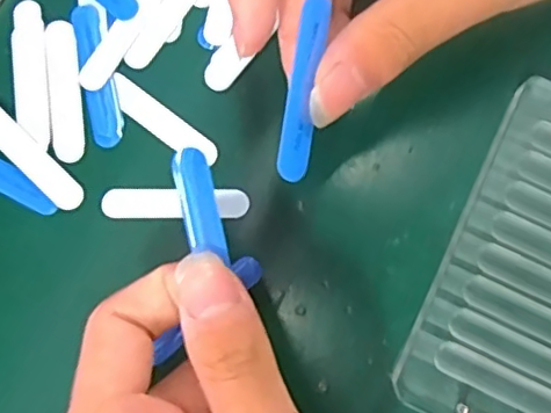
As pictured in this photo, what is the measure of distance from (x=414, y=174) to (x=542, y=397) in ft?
0.28

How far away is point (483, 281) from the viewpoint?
22.1 centimetres

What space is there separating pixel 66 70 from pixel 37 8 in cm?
2.8

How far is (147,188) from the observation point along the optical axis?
9.45 inches

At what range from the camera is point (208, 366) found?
18.1 cm

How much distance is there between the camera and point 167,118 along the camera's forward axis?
24.4 centimetres

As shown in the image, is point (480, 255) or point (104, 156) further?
point (104, 156)

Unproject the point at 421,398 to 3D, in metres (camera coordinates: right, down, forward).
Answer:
(0.049, 0.064, 0.225)

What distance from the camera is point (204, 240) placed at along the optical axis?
19.5 cm

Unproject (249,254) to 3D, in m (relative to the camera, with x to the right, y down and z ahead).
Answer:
(-0.009, 0.017, 0.236)

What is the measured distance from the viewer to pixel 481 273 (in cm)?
22.1

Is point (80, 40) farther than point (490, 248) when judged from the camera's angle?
Yes

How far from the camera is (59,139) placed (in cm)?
24.5

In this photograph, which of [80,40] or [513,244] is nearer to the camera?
[513,244]

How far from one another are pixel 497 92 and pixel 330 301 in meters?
0.10

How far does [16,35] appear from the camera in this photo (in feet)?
0.82

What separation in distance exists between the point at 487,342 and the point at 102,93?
0.527 ft

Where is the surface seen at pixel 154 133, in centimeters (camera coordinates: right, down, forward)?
(-4.4, -2.7, 24.4)

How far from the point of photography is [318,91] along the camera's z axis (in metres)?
0.18

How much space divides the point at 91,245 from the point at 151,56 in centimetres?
7.2

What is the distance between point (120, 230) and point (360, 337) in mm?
92
